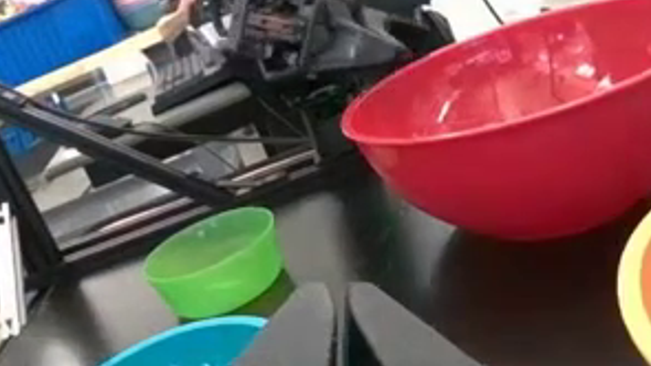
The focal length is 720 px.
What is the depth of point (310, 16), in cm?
57.7
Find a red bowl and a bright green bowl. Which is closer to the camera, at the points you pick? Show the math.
Red bowl: pixel (546, 157), depth ≈ 39.2 cm
Bright green bowl: pixel (221, 278), depth ≈ 58.0 cm
Depths: 39.2 < 58.0
Closer to the camera: red bowl
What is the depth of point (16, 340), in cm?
73.4
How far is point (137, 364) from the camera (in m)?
0.429
